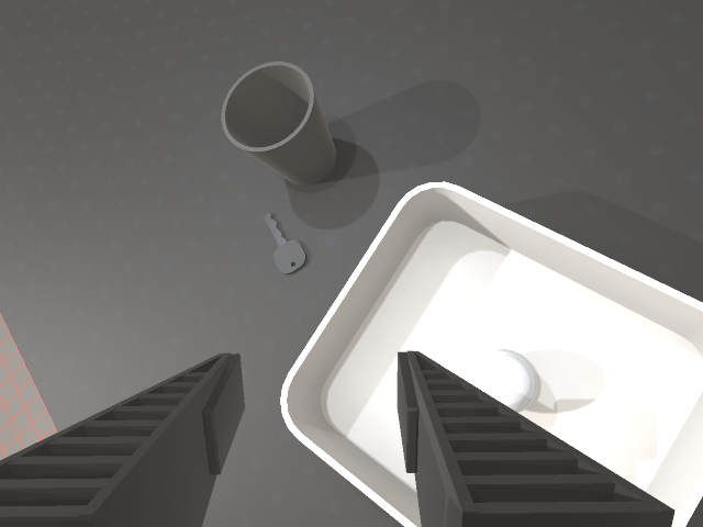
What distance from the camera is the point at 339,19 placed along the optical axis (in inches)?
17.56

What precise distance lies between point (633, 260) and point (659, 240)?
21 millimetres

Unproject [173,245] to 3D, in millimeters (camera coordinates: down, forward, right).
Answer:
(-16, 432, -158)

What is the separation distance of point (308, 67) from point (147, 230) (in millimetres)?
207

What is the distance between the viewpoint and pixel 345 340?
34.9cm

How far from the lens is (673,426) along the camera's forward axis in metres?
0.290

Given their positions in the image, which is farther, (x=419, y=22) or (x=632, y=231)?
(x=419, y=22)

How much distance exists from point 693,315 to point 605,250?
78 millimetres

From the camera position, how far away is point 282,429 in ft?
1.182

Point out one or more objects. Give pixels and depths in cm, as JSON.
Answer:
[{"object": "bin", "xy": [527, 302], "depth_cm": 33.2}, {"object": "ball", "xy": [506, 378], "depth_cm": 28.6}, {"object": "cup", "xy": [275, 116], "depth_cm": 39.3}, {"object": "key", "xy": [286, 250], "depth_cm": 39.5}]

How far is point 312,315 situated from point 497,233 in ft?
0.490

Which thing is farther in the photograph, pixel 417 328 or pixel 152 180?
pixel 152 180

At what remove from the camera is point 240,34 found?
476 millimetres

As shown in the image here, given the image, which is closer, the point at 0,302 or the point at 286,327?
the point at 286,327

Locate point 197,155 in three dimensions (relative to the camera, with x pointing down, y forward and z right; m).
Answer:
(-0.100, 0.451, -0.142)

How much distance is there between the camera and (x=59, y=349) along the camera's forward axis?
1.434 feet

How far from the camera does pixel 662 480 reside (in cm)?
27.1

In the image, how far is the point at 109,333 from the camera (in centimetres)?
42.7
